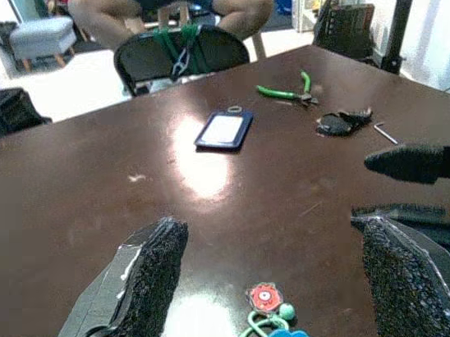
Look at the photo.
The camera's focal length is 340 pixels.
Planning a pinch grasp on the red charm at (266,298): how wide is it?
2.6 centimetres
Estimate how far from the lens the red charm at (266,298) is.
27.7 centimetres
